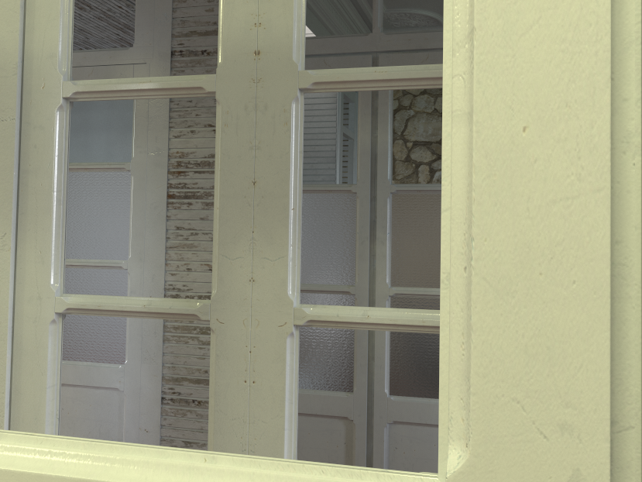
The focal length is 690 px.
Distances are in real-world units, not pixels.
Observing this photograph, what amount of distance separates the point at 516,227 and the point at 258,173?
98cm

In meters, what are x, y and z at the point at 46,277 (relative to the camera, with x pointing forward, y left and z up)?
(1.40, 0.56, -0.07)

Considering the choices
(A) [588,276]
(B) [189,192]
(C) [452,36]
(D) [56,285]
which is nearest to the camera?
(A) [588,276]

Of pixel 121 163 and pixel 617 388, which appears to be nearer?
pixel 617 388

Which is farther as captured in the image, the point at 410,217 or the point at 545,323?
the point at 410,217

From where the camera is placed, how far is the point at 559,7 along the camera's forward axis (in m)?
0.33

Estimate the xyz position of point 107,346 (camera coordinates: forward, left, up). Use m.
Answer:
(3.09, 0.95, -0.47)

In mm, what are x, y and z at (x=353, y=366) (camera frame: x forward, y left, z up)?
(2797, -132, -508)

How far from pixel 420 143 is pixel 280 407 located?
1.68 m

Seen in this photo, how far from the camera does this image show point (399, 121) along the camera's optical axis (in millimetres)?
2745

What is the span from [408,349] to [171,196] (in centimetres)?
121

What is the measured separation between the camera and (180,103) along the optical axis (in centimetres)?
299

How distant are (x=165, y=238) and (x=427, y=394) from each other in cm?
129

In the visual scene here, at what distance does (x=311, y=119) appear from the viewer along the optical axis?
2.84m

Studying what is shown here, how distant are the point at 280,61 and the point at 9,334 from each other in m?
0.78

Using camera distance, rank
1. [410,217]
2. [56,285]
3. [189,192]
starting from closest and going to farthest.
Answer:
[56,285] < [410,217] < [189,192]

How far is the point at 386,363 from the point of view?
2752 mm

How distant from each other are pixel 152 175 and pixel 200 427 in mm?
1106

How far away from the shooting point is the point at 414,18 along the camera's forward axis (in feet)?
8.96

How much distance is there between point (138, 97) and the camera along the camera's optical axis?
137cm

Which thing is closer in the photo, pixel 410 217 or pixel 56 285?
pixel 56 285

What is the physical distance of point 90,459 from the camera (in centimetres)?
41

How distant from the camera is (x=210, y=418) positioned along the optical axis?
132 cm
